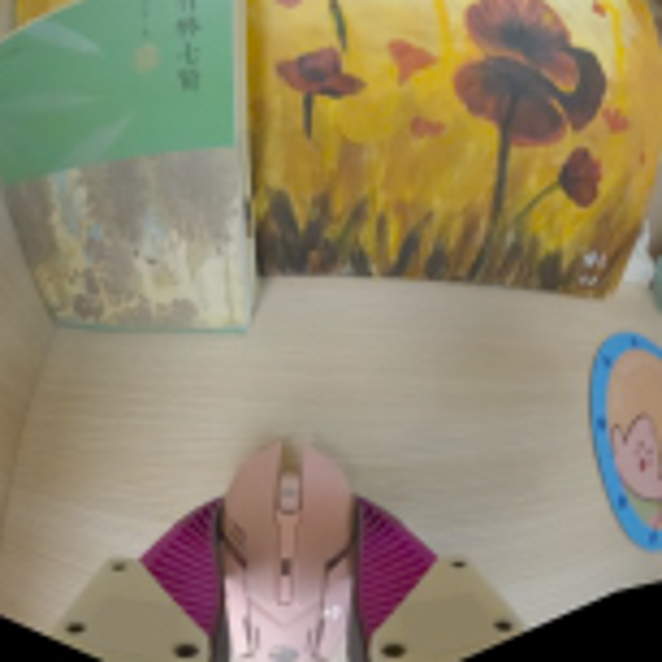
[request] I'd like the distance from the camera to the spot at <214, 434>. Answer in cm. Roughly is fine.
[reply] 22 centimetres
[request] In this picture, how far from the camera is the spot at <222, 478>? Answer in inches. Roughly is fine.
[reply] 8 inches
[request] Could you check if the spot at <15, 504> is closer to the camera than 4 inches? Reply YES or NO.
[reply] NO
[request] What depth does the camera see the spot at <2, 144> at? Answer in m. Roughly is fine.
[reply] 0.14 metres
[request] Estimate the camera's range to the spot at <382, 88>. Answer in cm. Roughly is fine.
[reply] 19 centimetres
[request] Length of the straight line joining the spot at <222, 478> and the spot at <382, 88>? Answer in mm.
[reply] 248 millimetres
